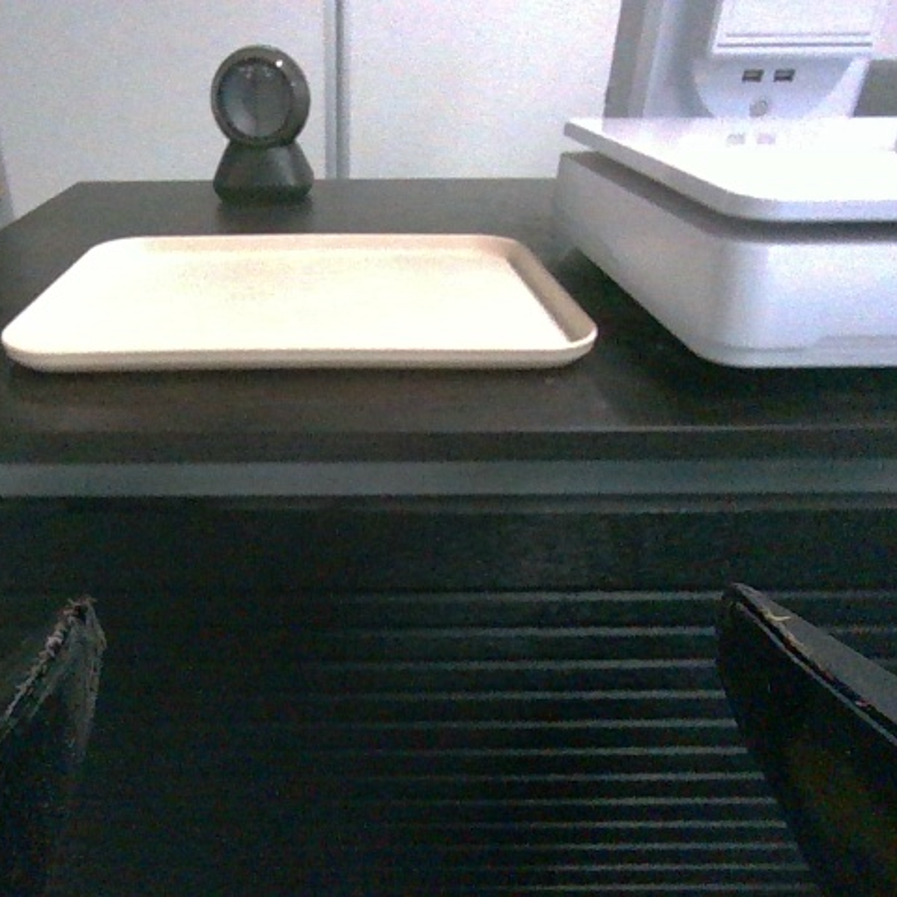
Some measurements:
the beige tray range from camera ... 0.463 meters
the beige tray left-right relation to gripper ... Left
